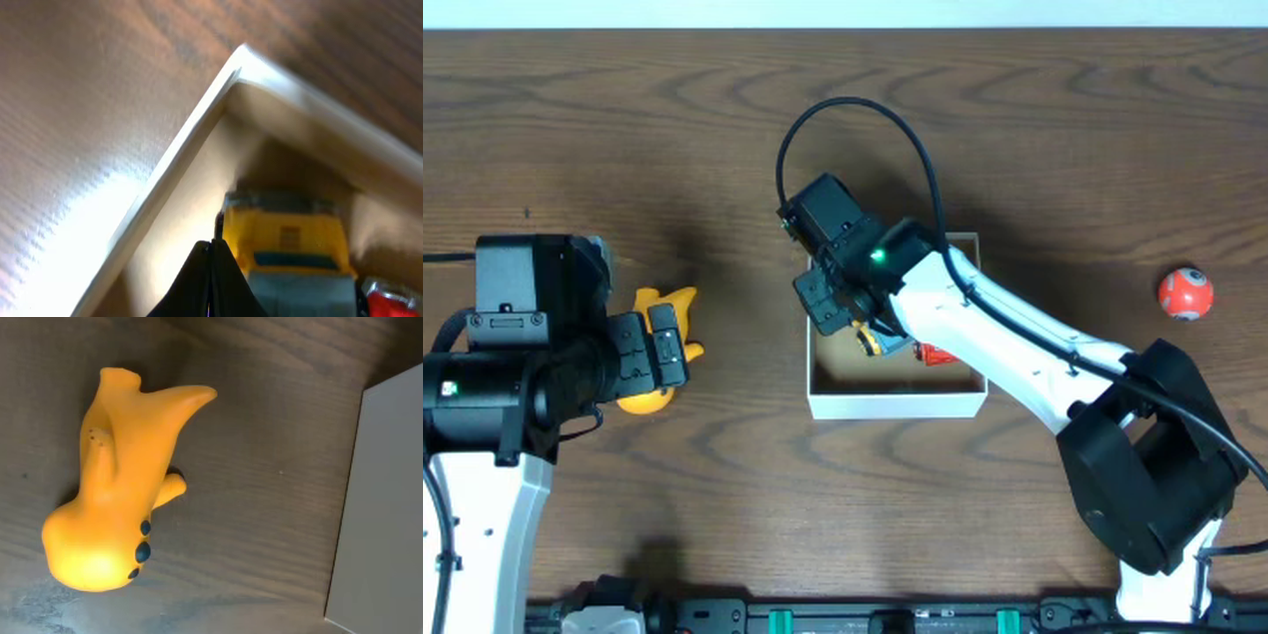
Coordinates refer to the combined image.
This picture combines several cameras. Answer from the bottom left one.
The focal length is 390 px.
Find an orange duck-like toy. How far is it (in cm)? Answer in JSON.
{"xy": [112, 489], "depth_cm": 22.2}
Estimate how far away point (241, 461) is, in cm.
30.0
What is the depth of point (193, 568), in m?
0.300
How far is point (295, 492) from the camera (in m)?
0.307
